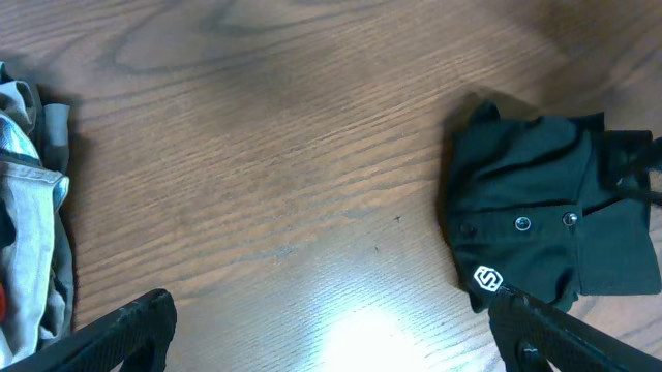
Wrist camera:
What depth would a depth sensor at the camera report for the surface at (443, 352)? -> 13.4 inches
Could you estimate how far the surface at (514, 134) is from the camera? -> 12.8 inches
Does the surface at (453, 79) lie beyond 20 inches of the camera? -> nope
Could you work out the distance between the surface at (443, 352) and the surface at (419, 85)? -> 11.1 inches
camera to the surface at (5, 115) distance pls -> 9.8 inches
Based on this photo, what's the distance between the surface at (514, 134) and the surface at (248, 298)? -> 12.0 inches
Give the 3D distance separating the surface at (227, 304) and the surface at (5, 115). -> 9.2 inches
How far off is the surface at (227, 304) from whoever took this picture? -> 12.8 inches
